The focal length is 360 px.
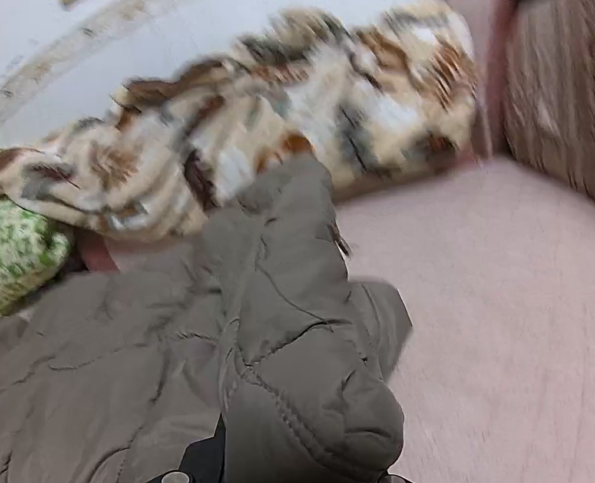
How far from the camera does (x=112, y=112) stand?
28.82 inches

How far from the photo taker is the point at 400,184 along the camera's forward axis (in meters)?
0.617

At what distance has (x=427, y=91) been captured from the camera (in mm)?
553

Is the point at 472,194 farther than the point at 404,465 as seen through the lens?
Yes

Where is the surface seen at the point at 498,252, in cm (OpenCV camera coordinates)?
(22.2, 0.3, 35.9)

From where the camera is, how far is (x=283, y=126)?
571 mm

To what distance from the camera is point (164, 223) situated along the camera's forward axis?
591 mm

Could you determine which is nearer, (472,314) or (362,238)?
(472,314)

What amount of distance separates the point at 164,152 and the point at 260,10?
45.1 cm

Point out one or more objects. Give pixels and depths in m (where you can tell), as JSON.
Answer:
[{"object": "pink cover", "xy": [549, 354], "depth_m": 0.225}, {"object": "jacket", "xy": [108, 371]}]

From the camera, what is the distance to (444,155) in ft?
1.738

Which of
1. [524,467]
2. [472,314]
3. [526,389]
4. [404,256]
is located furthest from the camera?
[404,256]

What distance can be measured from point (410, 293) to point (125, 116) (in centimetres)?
69.0

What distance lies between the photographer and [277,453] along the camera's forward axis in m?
0.060

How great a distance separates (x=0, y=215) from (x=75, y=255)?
19.6 cm

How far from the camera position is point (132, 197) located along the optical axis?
0.587 metres

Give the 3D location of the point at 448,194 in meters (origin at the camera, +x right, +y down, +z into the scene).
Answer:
(0.232, -0.081, 0.527)

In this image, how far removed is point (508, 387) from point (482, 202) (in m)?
0.324
